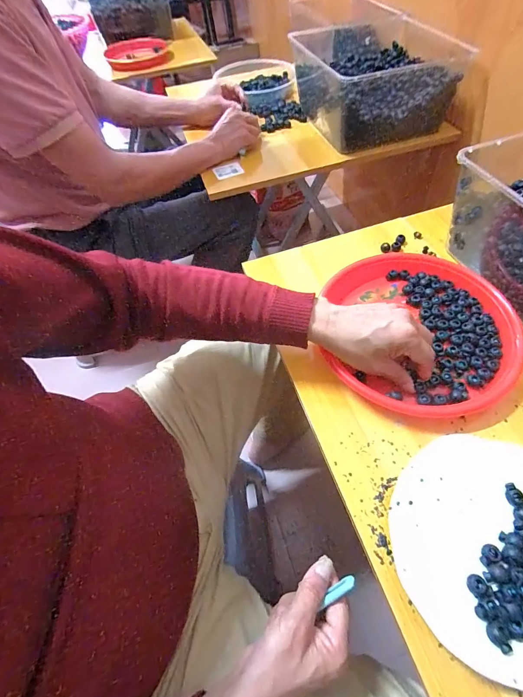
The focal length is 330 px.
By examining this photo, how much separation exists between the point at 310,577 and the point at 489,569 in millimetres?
162

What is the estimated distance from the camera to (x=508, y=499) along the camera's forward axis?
11.99 inches

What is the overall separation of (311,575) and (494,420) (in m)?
0.261

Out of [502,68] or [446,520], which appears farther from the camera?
[502,68]

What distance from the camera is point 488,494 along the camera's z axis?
0.309 metres

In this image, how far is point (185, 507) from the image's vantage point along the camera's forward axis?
388 millimetres

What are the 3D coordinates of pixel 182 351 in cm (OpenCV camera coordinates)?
(-11.3, 0.4, 50.6)

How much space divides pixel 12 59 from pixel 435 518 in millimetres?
749

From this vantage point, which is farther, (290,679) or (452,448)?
(452,448)

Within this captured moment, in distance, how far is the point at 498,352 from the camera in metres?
0.391

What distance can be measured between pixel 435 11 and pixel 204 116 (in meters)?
0.702

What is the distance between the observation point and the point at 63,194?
0.655 metres

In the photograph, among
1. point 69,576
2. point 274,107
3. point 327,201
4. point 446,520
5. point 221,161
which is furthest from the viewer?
point 327,201

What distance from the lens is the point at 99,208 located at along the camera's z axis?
0.712 m

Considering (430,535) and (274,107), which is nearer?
(430,535)

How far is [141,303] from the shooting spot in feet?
1.120

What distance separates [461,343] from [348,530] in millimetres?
535

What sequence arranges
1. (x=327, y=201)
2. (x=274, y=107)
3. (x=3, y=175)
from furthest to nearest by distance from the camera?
1. (x=327, y=201)
2. (x=274, y=107)
3. (x=3, y=175)

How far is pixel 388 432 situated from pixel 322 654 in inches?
8.24

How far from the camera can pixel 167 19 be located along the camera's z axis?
48.21 inches

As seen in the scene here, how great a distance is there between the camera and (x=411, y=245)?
0.536 m

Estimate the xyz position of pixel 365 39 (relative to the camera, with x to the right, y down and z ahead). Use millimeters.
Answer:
(276, -799, 823)

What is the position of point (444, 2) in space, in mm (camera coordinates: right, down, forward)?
(471, -880, 792)
